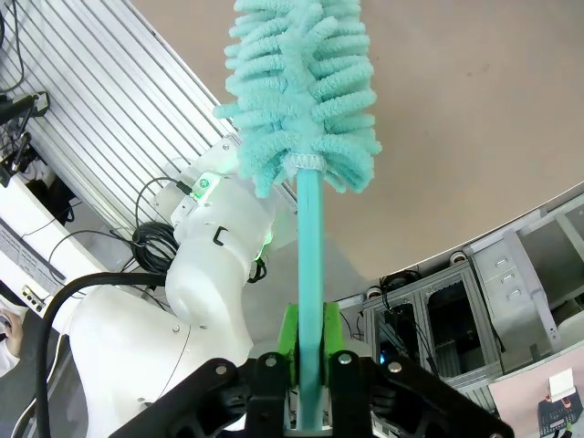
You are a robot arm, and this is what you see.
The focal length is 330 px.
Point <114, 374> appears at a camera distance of 28.1 cm.
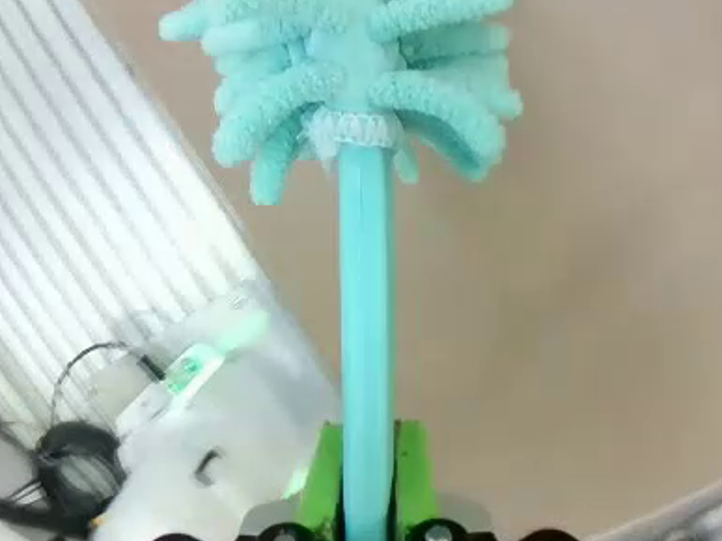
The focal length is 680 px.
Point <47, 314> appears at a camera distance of 67.5 cm.
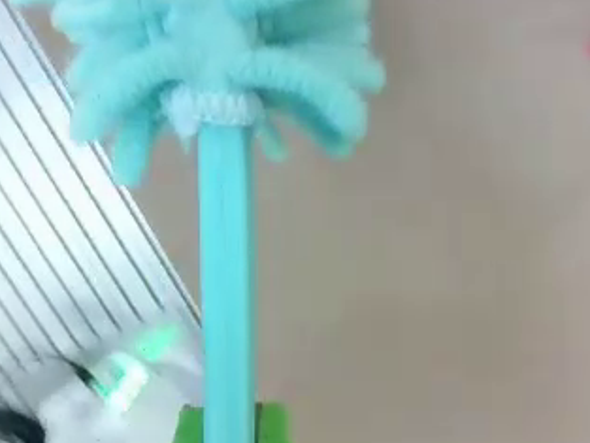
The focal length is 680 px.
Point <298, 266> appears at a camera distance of 52.1 cm.
